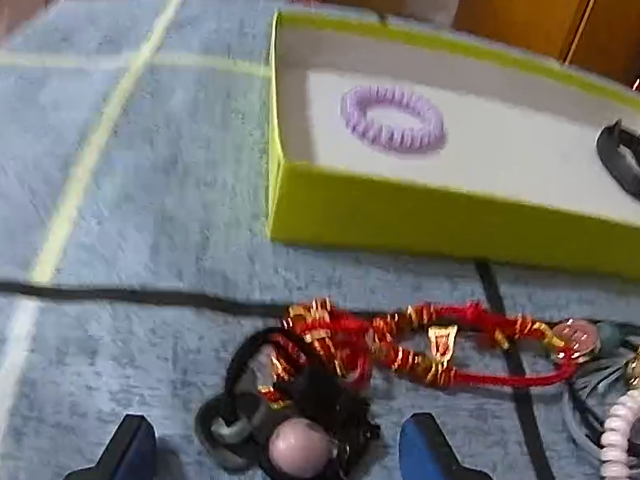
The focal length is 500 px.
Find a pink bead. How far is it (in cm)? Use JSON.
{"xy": [297, 447], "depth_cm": 10.9}
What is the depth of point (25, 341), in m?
0.134
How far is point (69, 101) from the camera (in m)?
0.216
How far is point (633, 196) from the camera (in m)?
0.229
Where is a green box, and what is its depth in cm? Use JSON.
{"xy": [495, 222], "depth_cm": 16.1}
